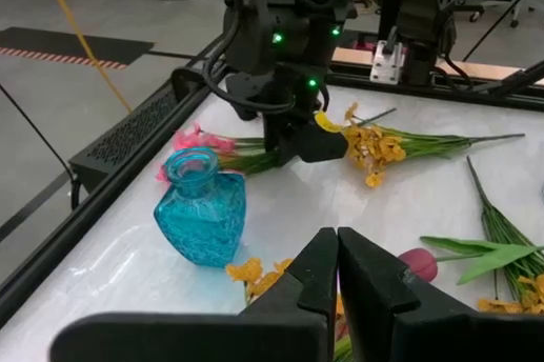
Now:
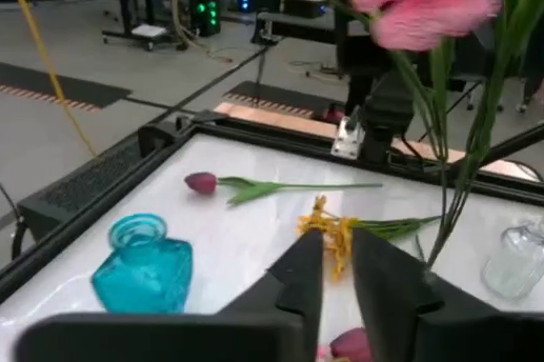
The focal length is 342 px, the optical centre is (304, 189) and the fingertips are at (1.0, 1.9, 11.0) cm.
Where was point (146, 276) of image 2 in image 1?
[205, 207]
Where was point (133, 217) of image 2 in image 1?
[184, 152]
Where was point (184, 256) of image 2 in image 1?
[238, 187]
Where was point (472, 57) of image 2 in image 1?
out of view
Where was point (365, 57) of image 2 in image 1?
out of view
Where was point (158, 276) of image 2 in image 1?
[215, 207]
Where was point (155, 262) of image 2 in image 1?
[211, 194]
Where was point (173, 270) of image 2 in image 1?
[228, 202]
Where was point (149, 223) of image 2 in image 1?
[201, 157]
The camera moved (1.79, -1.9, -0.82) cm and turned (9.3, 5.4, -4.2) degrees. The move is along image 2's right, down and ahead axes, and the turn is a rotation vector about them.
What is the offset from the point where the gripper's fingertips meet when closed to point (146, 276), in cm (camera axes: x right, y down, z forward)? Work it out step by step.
Match in image 1: (205, 207)
Lens distortion: small
Without the rotation = (205, 207) rotated by (-9.3, -5.4, 4.2) degrees = (163, 256)
Disparity in y = 256 - 276 = -20 px
Pixels from centre = 256 - 189 = 67 px
Depth = (focal length × move down - pixels from centre × move ahead) / disparity = (342 × (-1.9) - 67 × (-0.82)) / (-20) = (-649.8 - (-54.94)) / (-20) = -594.86 / (-20) = 29.7 cm
Right of the camera = (x - centre x) × depth / focal length = (146 - 304) × 29.7 / 342 = -13.7 cm
Down from the camera = (y - centre y) × depth / focal length = (276 - 189) × 29.7 / 342 = 7.6 cm
From the fingertips = (right, down, depth) - fingertips = (-13.7, 7.6, 29.7) - (1.0, 1.9, 11.0) = (-14.7, 5.7, 18.7) cm
Between the fingers? no
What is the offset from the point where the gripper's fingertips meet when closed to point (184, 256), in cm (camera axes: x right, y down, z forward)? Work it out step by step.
Match in image 1: (238, 187)
Lens distortion: small
Without the rotation = (238, 187) rotated by (-9.3, -5.4, 4.2) degrees = (201, 237)
Disparity in y = 237 - 256 = -19 px
Pixels from centre = 237 - 189 = 48 px
Depth = (focal length × move down - pixels from centre × move ahead) / disparity = (342 × (-1.9) - 48 × (-0.82)) / (-19) = (-649.8 - (-39.36)) / (-19) = -610.44 / (-19) = 32.1 cm
Right of the camera = (x - centre x) × depth / focal length = (184 - 304) × 32.1 / 342 = -11.3 cm
Down from the camera = (y - centre y) × depth / focal length = (256 - 189) × 32.1 / 342 = 6.3 cm
From the fingertips = (right, down, depth) - fingertips = (-11.3, 6.3, 32.1) - (1.0, 1.9, 11.0) = (-12.3, 4.4, 21.1) cm
Between the fingers? no
